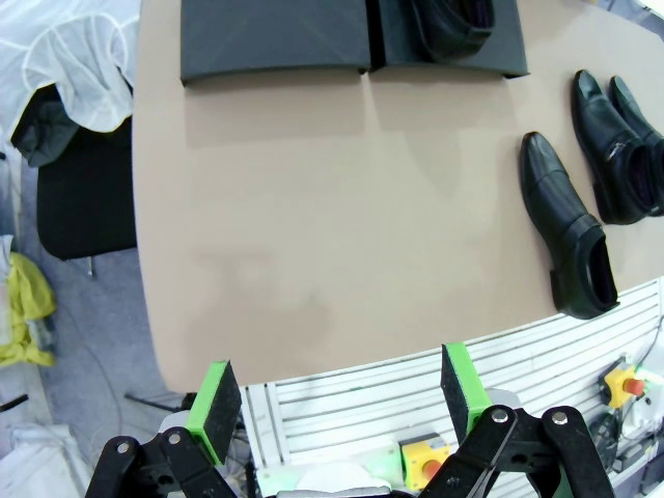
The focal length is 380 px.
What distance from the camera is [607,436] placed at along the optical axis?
0.652 meters

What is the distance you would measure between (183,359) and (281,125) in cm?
30.4

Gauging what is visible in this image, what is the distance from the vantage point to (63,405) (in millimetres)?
1153

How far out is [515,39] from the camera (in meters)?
0.413

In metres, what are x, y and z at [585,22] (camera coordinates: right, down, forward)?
(0.503, -0.472, 0.533)

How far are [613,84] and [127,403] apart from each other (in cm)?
172.7

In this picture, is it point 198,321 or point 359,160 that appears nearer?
point 198,321

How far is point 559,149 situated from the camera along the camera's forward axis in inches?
19.81

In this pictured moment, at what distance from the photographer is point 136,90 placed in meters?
0.400

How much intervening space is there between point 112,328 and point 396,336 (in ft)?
3.911

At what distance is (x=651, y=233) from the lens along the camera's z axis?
0.544m

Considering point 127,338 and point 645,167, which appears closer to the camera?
point 645,167

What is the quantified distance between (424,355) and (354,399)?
139mm

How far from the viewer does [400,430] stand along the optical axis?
0.594 m

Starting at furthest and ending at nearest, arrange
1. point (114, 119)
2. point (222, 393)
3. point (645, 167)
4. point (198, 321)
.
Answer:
point (114, 119), point (645, 167), point (198, 321), point (222, 393)

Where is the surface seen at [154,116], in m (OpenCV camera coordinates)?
(-0.226, -0.172, 0.406)

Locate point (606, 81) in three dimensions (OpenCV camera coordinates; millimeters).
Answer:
(517, -335, 534)

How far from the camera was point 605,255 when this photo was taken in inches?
16.52

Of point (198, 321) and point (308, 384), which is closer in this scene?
point (198, 321)

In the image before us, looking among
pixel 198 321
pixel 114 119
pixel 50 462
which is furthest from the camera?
pixel 50 462

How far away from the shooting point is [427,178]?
46.2 cm

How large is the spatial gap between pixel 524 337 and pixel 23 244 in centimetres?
171.6

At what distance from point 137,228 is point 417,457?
0.529m
